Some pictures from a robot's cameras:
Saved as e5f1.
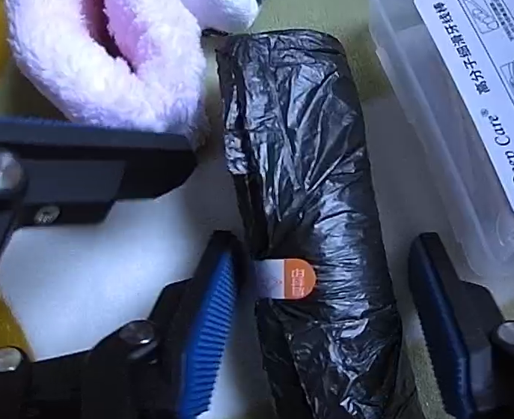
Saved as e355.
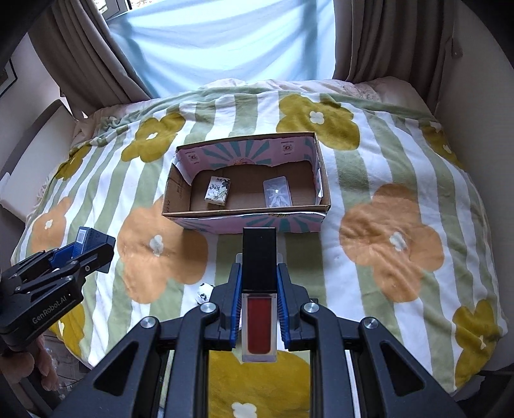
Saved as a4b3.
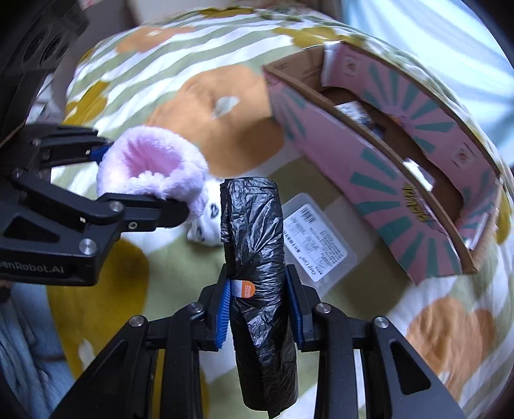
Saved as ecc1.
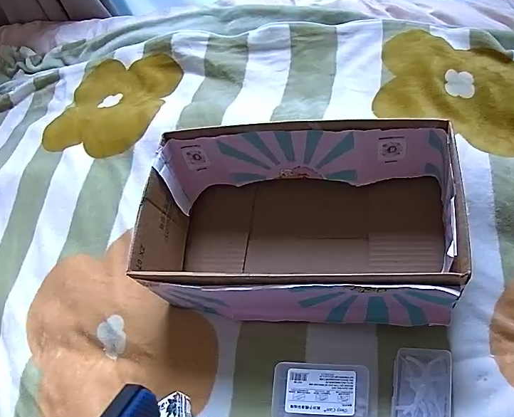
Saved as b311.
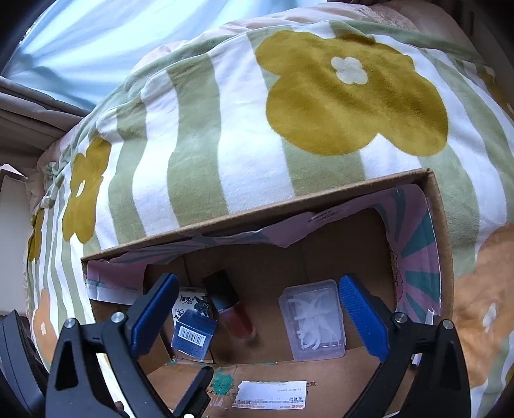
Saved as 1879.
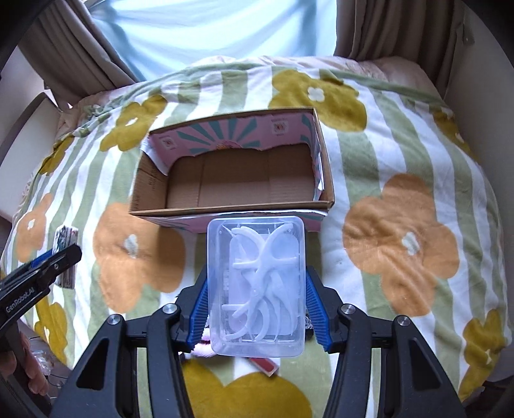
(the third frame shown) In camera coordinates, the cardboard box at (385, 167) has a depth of 139 millimeters.
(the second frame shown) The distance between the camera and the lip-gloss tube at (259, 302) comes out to 103 millimeters.
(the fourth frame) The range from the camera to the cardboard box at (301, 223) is 496 millimeters.
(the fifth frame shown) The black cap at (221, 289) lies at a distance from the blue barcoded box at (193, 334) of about 57 millimeters.
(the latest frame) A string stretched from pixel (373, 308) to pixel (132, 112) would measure 853 millimeters.
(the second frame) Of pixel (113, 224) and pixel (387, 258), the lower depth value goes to pixel (387, 258).
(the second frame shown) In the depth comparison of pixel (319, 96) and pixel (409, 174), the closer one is pixel (409, 174).
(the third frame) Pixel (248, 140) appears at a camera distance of 259 millimeters.
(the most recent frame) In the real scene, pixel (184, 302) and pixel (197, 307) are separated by 7 millimeters, point to point.
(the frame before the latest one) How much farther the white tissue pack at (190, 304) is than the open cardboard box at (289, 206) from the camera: 102 millimeters.
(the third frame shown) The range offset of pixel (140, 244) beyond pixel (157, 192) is 92 millimeters.
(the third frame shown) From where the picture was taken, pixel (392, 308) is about 176 millimeters away.
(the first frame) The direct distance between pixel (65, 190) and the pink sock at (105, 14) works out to 54 millimeters.
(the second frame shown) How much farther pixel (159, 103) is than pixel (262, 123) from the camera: 136 millimeters.
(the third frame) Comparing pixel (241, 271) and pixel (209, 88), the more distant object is pixel (209, 88).
